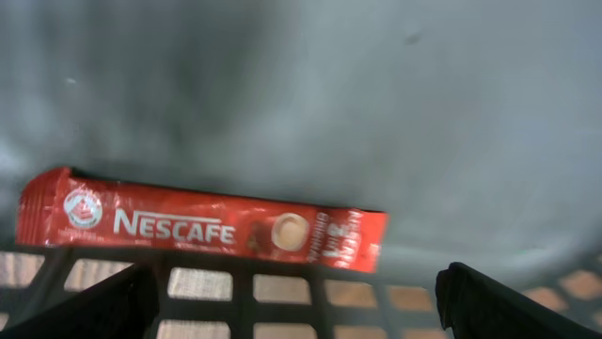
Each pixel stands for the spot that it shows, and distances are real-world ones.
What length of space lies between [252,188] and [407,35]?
8.8cm

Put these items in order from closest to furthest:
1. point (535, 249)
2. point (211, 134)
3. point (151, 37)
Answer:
point (151, 37) → point (211, 134) → point (535, 249)

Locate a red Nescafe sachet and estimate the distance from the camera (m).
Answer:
(203,231), 0.129 m

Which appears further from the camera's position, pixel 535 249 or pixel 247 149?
pixel 535 249

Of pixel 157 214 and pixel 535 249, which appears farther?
pixel 535 249

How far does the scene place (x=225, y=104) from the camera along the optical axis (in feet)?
0.377

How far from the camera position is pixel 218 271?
0.134 metres

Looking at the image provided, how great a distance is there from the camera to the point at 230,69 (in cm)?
10.9

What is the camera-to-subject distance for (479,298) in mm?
78

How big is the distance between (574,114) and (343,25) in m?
0.124

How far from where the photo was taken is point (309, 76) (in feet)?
0.377

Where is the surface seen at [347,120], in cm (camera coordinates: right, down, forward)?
(1.9, -2.1, 12.7)

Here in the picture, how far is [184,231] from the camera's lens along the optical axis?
12.7 cm

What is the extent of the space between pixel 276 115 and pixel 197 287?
78 mm

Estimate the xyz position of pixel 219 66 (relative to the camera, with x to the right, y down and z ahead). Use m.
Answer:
(-0.029, -0.037, 0.108)

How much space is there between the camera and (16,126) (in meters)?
0.106

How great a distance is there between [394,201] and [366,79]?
0.214 ft

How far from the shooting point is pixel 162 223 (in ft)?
0.406
